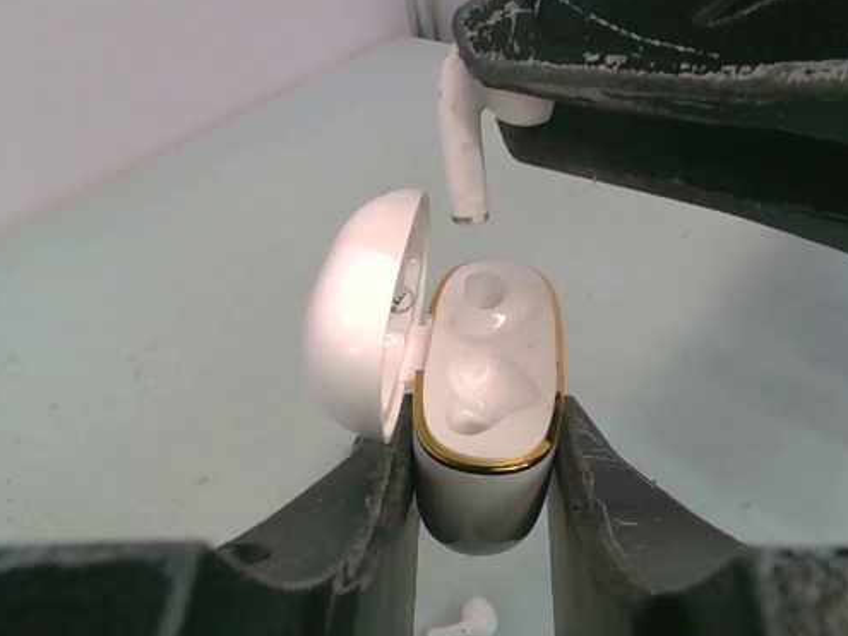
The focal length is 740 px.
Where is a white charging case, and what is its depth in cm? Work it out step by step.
Location: (466, 350)
Endpoints: (339, 231), (547, 475)
Size in the image = √((547 − 339)² + (475 − 231)²) = 321 px
Real size ≈ 4.8 cm
Distance from the camera = focal length × real size ÷ size in the image = 740 × 4.8 ÷ 321 = 11.1 cm
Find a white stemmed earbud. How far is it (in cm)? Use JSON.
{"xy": [477, 624], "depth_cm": 32.4}
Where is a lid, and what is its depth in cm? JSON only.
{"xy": [365, 304], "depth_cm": 10.3}
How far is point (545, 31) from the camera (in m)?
0.100
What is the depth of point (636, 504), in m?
0.089
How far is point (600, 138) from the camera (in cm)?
11.0
